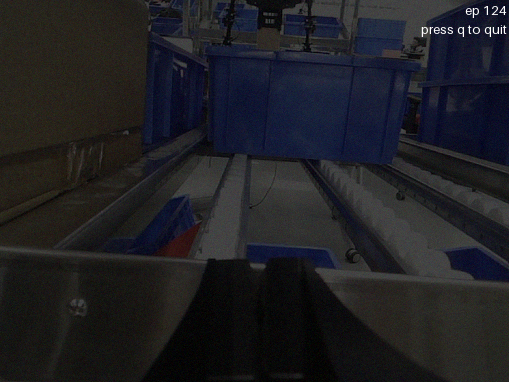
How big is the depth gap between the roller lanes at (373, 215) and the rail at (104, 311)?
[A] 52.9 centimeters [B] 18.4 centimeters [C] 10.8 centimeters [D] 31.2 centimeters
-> [B]
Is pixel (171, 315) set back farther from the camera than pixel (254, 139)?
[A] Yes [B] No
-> [B]
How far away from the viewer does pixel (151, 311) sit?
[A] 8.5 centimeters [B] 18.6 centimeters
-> [B]
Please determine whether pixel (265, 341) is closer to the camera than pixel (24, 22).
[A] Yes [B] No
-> [A]
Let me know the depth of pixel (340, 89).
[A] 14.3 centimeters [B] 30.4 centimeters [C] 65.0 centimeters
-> [C]
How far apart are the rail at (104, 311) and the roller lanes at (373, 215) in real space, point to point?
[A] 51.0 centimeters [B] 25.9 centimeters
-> [B]
